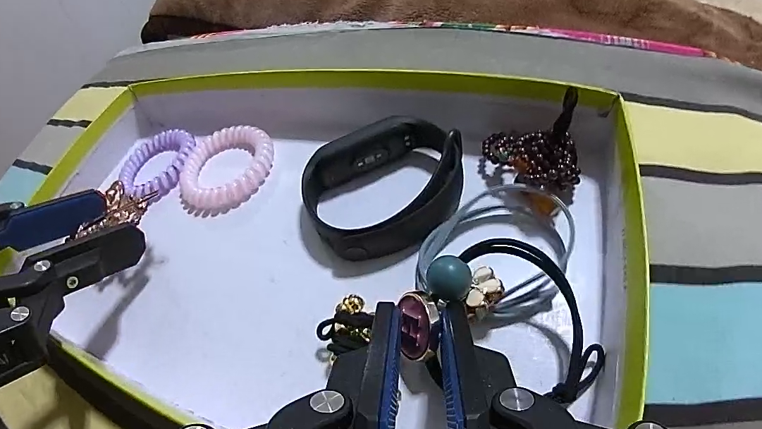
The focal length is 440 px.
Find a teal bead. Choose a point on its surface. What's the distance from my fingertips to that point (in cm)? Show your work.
Where the fingertips would meet: pixel (419, 327), depth ~ 12.9 cm
Teal bead: pixel (447, 276), depth ~ 12.1 cm
Ahead = object depth - fingertip depth = 12.1 - 12.9 = -0.8 cm
Right of the fingertips ~ 0.8 cm
Down from the fingertips ~ -1.7 cm
Straight-line distance = sqrt(ahead**2 + right**2 + down**2) = sqrt((-0.8)**2 + 0.8**2 + (-1.7)**2) = 2.0 cm
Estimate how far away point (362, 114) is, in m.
0.193
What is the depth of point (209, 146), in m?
0.206
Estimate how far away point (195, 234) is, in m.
0.176
